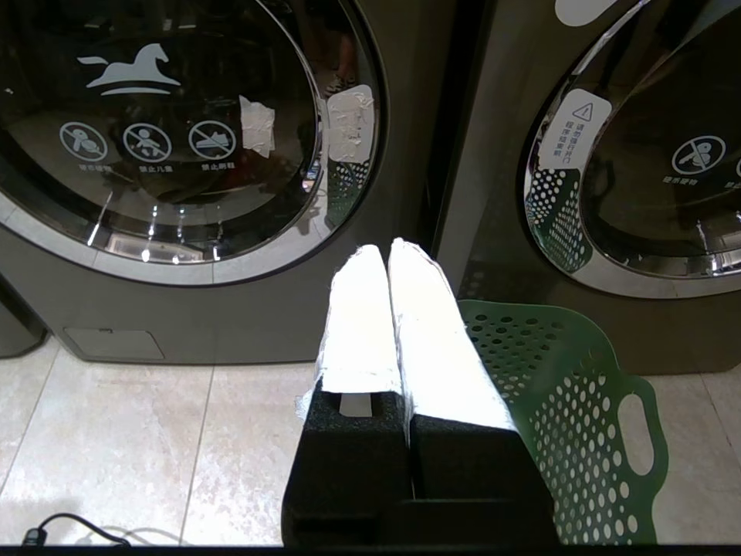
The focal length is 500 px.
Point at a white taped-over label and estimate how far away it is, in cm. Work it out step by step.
Location: (351, 103)
Edge pixels: (328, 124), (374, 123)
Span in pixels = sqrt((374 - 328)^2 + (124 - 123)^2) = 46 px
Actual span: about 5.1 cm
Depth = focal length * actual span / span in pixels = 500 * 5.1 / 46 = 55.4 cm
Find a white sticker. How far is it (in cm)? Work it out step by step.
Location: (580, 114)
Edge pixels: (554, 168), (591, 93)
Span in pixels = sqrt((591 - 554)^2 + (168 - 93)^2) = 84 px
Actual span: about 9.0 cm
Depth = focal length * actual span / span in pixels = 500 * 9.0 / 84 = 53.6 cm
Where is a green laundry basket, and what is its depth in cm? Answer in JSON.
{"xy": [543, 346], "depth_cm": 80.6}
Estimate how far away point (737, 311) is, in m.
0.84
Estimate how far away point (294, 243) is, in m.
0.71
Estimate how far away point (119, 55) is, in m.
0.50
